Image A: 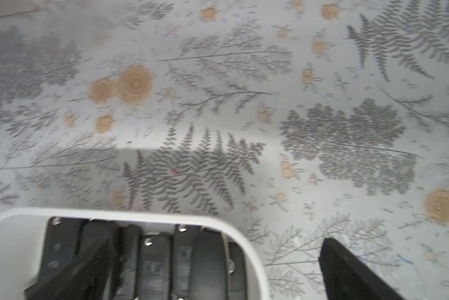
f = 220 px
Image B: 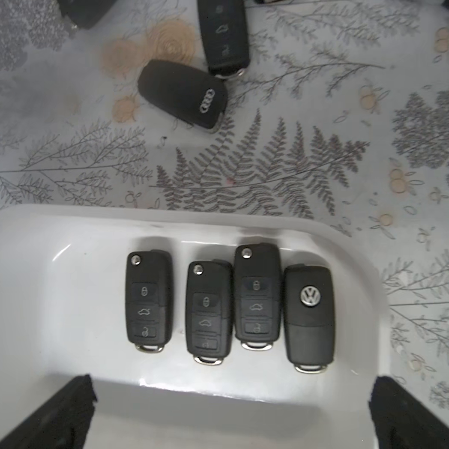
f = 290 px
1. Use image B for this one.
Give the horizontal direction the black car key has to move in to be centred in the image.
Right
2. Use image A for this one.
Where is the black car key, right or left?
Left
